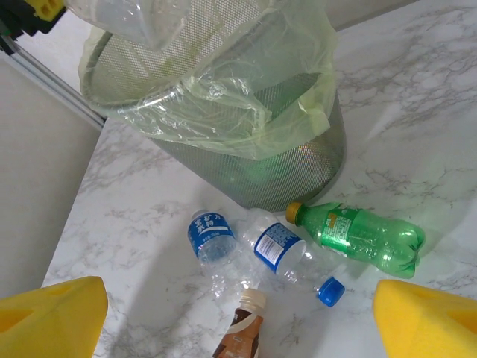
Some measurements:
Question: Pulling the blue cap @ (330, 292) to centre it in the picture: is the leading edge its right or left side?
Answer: left

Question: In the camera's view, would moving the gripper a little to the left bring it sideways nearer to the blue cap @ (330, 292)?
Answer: no

